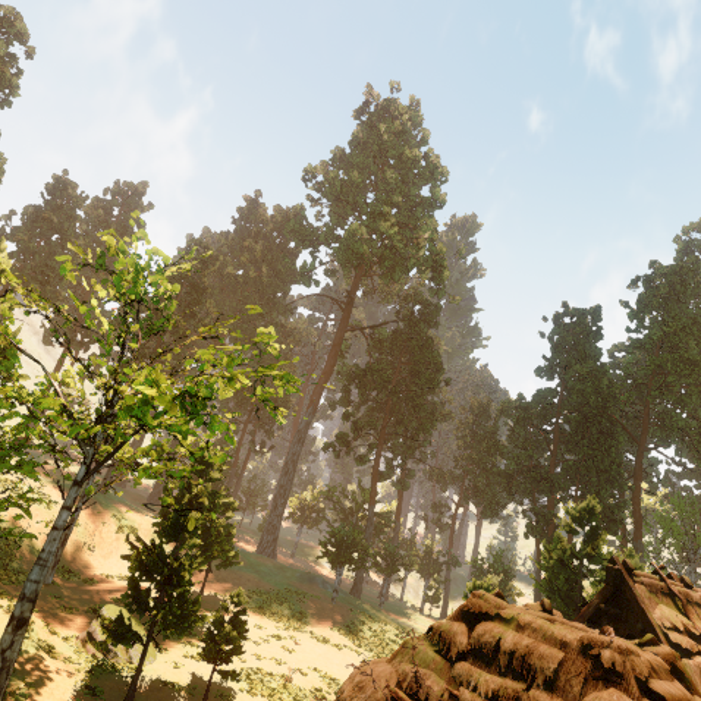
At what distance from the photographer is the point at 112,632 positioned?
15377mm

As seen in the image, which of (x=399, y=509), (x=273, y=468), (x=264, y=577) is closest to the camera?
(x=264, y=577)

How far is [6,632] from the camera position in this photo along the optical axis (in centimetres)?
1205

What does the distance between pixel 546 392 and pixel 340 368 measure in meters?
25.0

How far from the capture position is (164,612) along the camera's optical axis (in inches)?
601

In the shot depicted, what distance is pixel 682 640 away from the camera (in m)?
14.0

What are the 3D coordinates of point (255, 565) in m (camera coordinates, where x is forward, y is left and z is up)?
(38.39, 7.73, -17.02)

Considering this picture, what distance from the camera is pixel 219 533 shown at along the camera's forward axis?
29173 mm

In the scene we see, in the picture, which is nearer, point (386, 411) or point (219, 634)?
point (219, 634)

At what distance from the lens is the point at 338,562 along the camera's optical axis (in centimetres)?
3605

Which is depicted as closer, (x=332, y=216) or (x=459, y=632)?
(x=459, y=632)

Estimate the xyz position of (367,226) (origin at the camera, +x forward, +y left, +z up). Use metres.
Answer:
(47.14, -1.57, 12.75)

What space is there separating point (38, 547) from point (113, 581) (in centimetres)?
467

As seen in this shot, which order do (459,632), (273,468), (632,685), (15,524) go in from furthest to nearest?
(273,468), (15,524), (459,632), (632,685)

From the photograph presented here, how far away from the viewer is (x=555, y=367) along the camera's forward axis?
6205 cm

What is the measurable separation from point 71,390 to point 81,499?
157ft

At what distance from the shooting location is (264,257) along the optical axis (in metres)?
53.3

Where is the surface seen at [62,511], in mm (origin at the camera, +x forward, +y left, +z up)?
(13098, 8200, -4503)

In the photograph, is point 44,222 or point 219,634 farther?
point 44,222

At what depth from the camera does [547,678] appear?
913 cm

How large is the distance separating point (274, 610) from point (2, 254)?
87.2ft

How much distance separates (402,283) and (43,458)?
140 feet

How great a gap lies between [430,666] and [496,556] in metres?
46.4
